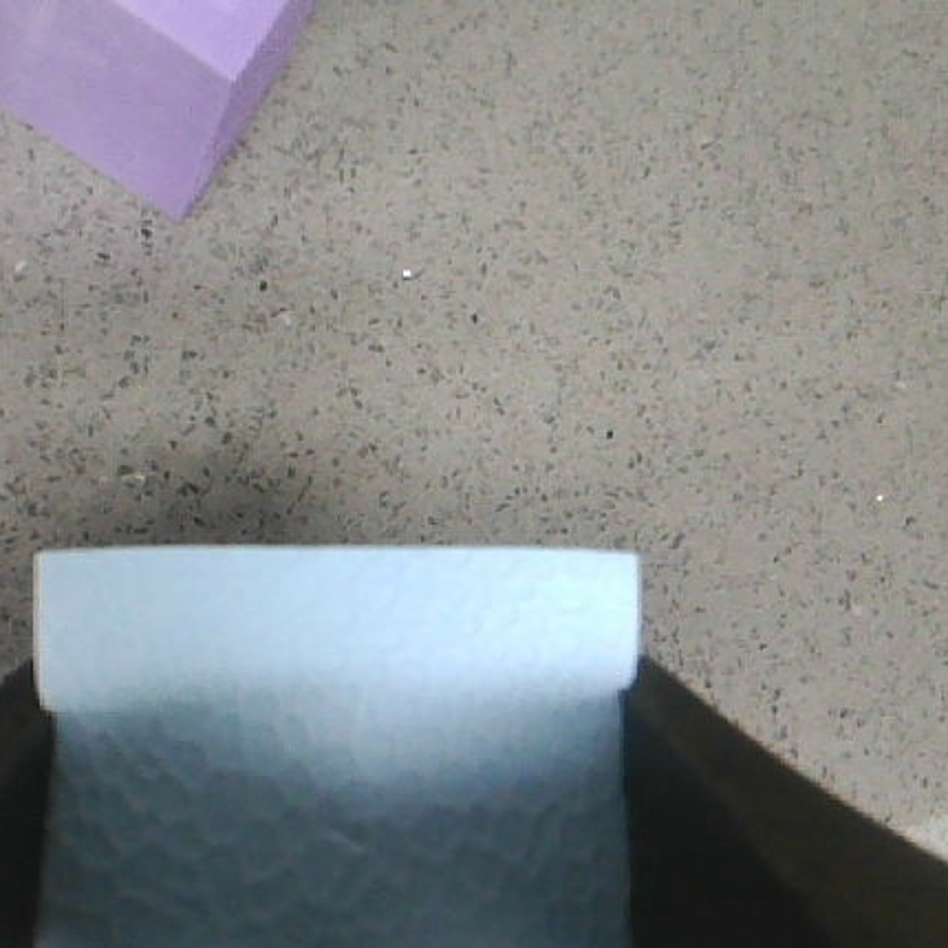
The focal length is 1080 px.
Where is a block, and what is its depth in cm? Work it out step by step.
Location: (336, 832)
Edges: (51, 801), (622, 806)
Apparent size = sqrt((622 - 51)^2 + (806 - 801)^2) = 571 px
True size: about 5.4 cm
Depth = focal length * true size / apparent size = 1080 * 5.4 / 571 = 10.2 cm
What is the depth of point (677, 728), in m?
0.097
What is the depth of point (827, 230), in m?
0.318
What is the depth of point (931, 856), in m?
0.077
